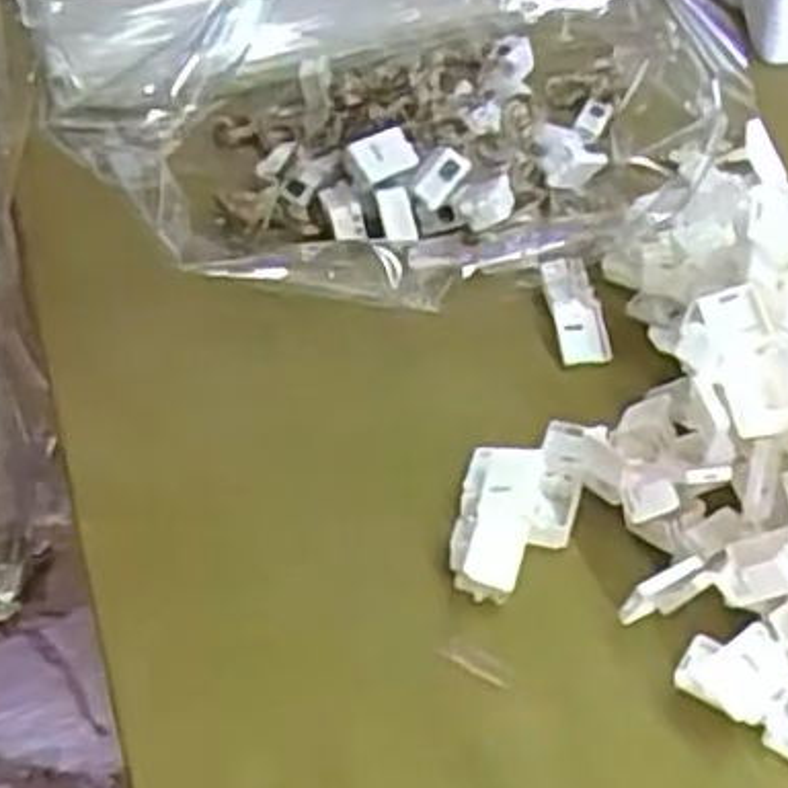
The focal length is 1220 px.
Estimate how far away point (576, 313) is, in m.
0.495
